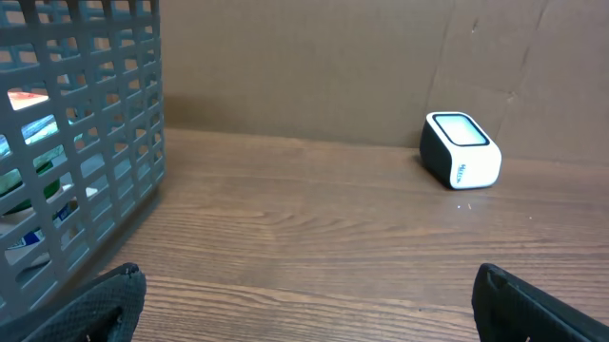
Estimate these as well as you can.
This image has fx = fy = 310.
Question: How far must the fingertips go to be at the basket located at (68, 158)?
Answer: approximately 8.9 in

